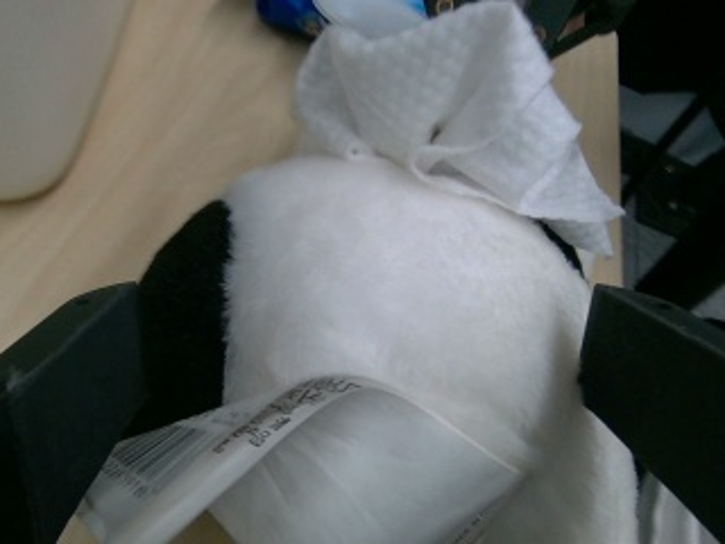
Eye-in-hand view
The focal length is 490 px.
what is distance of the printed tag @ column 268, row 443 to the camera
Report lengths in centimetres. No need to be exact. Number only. 8
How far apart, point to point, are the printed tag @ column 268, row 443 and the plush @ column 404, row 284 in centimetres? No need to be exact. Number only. 6
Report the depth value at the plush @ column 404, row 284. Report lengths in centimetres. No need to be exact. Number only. 13
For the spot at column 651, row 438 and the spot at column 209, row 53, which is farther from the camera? spot at column 209, row 53
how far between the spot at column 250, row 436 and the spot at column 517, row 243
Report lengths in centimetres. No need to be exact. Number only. 9
